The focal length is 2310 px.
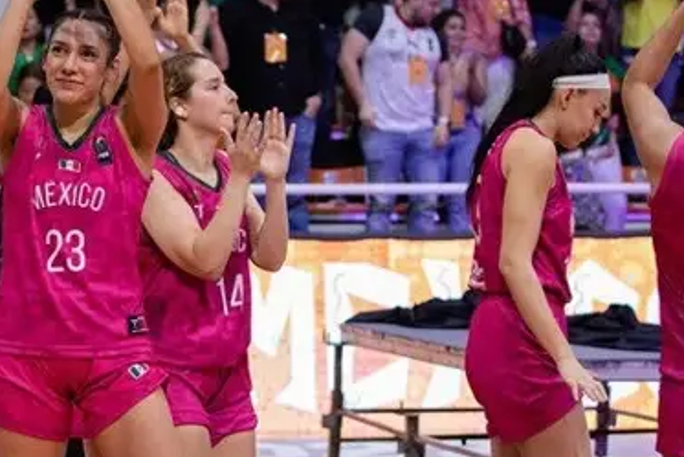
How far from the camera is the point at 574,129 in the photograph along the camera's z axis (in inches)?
264

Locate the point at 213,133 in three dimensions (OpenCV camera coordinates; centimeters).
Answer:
(-38, -28, 690)

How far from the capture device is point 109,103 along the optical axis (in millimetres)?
6346

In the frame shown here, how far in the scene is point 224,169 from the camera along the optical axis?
7.02 m

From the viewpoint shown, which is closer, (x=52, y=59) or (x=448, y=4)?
(x=52, y=59)

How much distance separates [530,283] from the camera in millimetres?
6474

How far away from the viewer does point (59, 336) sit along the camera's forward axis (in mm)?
5920

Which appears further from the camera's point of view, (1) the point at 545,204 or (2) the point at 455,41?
(2) the point at 455,41

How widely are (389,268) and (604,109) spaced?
23.7 feet

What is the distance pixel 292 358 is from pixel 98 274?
25.0 ft

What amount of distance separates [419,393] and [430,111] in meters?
2.42

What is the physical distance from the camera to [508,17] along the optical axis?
16.1 m

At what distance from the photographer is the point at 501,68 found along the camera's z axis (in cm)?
1601

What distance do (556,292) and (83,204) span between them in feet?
5.10

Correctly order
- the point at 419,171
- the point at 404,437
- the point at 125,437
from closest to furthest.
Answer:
the point at 125,437 → the point at 404,437 → the point at 419,171

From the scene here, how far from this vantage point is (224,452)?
6889 millimetres

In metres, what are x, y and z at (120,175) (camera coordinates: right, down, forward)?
(-0.57, -0.14, 5.99)

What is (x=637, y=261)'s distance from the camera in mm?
14196

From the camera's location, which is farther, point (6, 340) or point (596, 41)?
point (596, 41)

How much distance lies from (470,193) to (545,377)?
611mm

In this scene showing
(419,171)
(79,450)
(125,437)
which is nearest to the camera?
(125,437)

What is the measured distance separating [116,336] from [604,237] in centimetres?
852

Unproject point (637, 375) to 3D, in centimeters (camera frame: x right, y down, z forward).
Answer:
(125, 62, 978)
